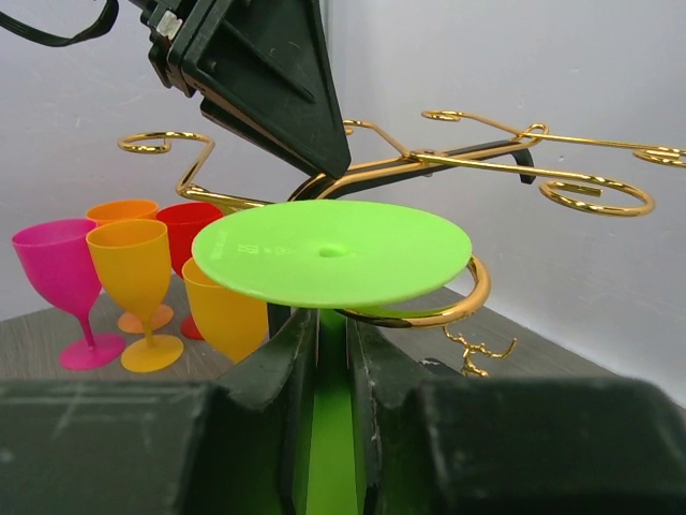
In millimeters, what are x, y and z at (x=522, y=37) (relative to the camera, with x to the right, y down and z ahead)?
(234, -284, 525)

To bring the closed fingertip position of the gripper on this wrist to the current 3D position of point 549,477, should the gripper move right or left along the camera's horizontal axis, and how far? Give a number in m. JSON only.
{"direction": "right", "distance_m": 0.017}

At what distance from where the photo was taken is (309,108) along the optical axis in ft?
0.615

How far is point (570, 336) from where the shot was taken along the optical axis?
1.852 feet

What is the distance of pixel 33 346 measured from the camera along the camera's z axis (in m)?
0.545

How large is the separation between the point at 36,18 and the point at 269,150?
54.9 cm

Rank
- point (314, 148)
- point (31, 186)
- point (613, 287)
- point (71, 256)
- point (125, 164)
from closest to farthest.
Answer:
point (314, 148), point (71, 256), point (613, 287), point (31, 186), point (125, 164)

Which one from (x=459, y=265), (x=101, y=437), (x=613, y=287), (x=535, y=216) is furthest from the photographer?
(x=535, y=216)

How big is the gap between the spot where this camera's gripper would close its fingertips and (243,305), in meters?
0.238

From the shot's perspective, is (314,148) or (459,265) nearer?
(459,265)

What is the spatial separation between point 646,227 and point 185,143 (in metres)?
0.682

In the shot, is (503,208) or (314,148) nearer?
(314,148)

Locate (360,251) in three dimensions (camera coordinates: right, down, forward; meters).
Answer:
(0.006, -0.003, 0.112)

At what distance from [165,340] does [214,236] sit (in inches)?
19.33

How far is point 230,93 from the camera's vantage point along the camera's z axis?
0.171m

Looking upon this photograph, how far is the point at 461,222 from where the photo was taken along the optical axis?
0.670 m

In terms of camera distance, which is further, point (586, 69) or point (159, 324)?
point (159, 324)

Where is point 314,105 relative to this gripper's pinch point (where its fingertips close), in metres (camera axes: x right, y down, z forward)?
(-0.008, -0.088, 0.039)

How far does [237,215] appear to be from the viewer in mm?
131

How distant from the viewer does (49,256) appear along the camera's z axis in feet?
1.436

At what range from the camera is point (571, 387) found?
0.112ft

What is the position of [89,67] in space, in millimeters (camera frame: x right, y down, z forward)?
(-360, -284, 605)

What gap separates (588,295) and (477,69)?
0.340m

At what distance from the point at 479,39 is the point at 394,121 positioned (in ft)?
0.635

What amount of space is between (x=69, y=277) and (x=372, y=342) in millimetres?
464

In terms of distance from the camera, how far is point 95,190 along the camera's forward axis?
0.665 meters

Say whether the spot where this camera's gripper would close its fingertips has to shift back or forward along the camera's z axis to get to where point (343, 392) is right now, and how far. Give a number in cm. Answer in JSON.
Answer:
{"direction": "back", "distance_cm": 3.6}
